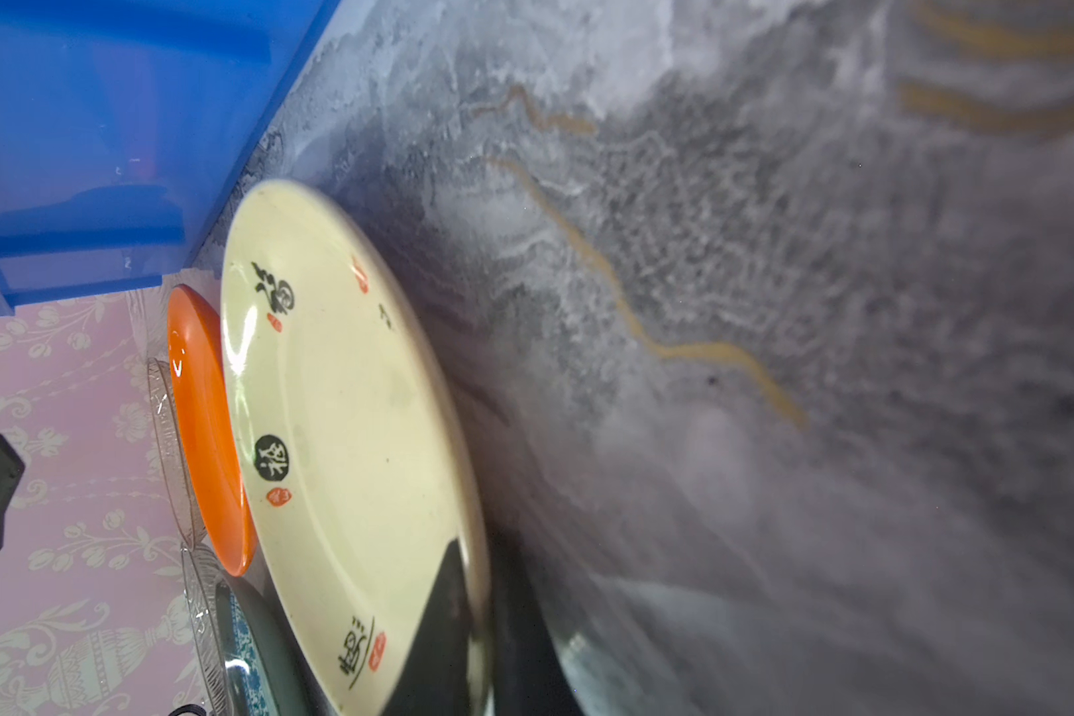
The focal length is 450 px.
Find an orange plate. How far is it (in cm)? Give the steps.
Pixel: (193, 320)
Opposite edges: (184, 286), (232, 574)
Apparent size = sqrt((232 - 184)**2 + (574 - 286)**2) = 292 px
True size ~ 14.8 cm
Depth = focal length * true size / apparent size = 450 * 14.8 / 292 = 22.8 cm
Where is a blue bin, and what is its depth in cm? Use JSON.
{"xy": [70, 65], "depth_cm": 10.3}
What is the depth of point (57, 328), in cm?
59.6
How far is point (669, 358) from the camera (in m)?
0.064
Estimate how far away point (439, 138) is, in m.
0.094
